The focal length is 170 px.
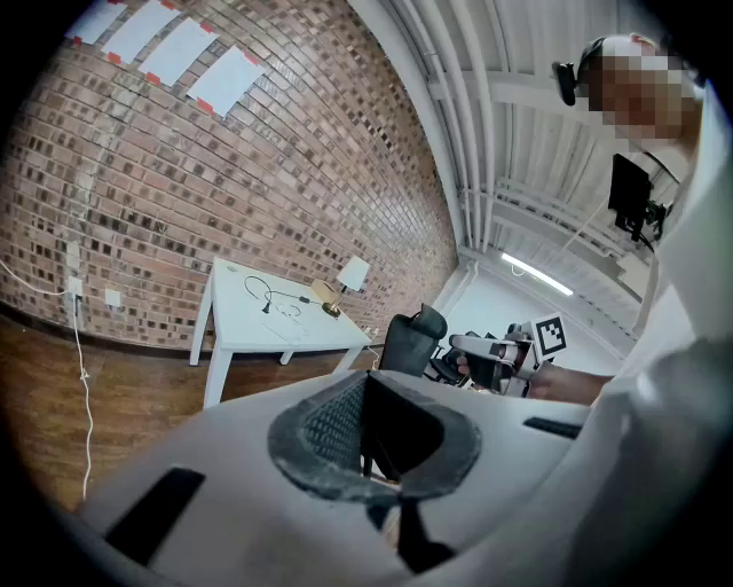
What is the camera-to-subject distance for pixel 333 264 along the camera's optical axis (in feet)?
4.316

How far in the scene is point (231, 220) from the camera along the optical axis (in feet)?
2.268

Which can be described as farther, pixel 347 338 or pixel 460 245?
pixel 460 245

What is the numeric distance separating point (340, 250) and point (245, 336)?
0.962m

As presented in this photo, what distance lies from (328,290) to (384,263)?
2.621ft

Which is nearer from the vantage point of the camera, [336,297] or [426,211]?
[336,297]

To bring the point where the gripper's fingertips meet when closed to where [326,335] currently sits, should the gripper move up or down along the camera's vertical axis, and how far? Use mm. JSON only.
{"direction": "down", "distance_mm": 172}

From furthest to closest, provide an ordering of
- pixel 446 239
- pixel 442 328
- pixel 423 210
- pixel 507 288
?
pixel 507 288
pixel 446 239
pixel 423 210
pixel 442 328

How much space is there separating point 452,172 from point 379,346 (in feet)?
9.250

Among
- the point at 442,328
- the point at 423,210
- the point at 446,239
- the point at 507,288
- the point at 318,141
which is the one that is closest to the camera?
the point at 318,141

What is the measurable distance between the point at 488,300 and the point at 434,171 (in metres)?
3.018

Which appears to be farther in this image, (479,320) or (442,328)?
(479,320)

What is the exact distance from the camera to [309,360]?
1627 millimetres

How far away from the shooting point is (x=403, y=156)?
46.66 inches

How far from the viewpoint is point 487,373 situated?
0.247 m

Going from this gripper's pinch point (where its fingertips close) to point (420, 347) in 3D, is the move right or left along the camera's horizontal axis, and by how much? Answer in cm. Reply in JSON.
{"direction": "right", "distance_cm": 33.6}

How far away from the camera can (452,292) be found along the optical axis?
3.879 metres

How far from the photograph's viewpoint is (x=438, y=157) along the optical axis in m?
1.437

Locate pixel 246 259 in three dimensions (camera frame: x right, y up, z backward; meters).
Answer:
(-0.672, 0.153, -0.845)

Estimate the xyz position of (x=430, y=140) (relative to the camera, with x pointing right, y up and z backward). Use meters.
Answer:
(0.571, 1.335, -1.240)

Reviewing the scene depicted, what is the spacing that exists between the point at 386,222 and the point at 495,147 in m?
1.570

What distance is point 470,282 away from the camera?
3.539 m

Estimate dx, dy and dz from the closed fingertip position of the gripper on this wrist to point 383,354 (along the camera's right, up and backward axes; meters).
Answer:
(0.080, -0.325, -0.812)

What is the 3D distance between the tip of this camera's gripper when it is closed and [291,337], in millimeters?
582

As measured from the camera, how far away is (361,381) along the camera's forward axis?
0.317ft

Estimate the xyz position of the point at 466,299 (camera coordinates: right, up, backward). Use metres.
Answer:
(2.211, -0.285, -3.528)

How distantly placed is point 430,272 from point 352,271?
218.7cm
